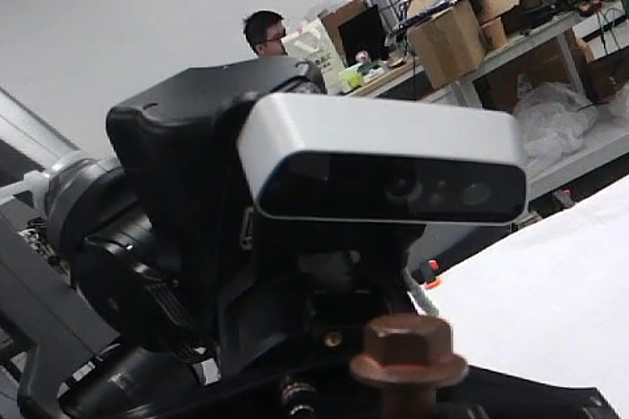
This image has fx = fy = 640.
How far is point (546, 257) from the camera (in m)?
0.621
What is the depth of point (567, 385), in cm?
44.6
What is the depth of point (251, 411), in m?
0.162
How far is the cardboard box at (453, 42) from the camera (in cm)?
210.1
